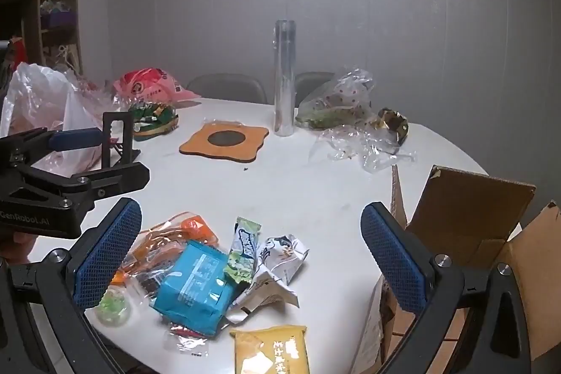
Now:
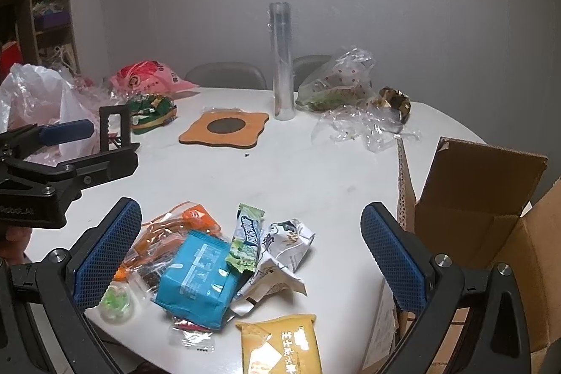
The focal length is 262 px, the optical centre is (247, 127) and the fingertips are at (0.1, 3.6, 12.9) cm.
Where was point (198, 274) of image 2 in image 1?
[196, 283]
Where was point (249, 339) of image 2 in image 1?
[242, 346]
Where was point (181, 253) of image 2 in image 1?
[180, 262]
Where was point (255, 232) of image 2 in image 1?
[252, 245]
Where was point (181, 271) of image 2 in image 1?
[180, 279]
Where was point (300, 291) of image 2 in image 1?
[293, 303]
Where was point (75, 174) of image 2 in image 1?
[90, 187]
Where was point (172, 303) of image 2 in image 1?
[170, 308]
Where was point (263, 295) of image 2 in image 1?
[257, 306]
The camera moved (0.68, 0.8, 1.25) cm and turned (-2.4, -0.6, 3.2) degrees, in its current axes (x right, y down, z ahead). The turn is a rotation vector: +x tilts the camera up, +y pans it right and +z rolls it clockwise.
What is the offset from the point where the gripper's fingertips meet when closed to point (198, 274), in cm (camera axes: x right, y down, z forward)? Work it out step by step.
In image 1: (196, 283)
Lens distortion: large, but it mostly cancels out here
Without the rotation = (196, 283) rotated by (2.4, 0.6, -3.2) degrees = (208, 271)
Disparity in x = 208 - 198 = 10 px
Pixels from centre = 208 - 247 = -39 px
Depth = (focal length * move right - pixels from centre * move ahead) / disparity = (262 * 0.68 - (-39) * 1.25) / 10 = (178.16 - (-48.75)) / 10 = 226.91 / 10 = 22.7 cm
Right of the camera ~ -4.9 cm
Down from the camera ~ 14.6 cm
Offset = (right, down, depth) - fingertips = (-4.9, 14.6, 22.7) - (0.1, 3.6, 12.9) = (-5.0, 11.0, 9.8) cm
Between the fingers? no
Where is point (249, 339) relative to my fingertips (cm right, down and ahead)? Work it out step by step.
In image 1: (242, 346)
Lens distortion: too large to triangulate
Estimated depth ~ 18.3 cm
Right of the camera ~ 0.2 cm
Down from the camera ~ 19.5 cm
Offset = (right, down, depth) - fingertips = (0.2, 19.5, 18.3) - (0.1, 3.6, 12.9) = (0.1, 15.9, 5.4) cm
Between the fingers? no
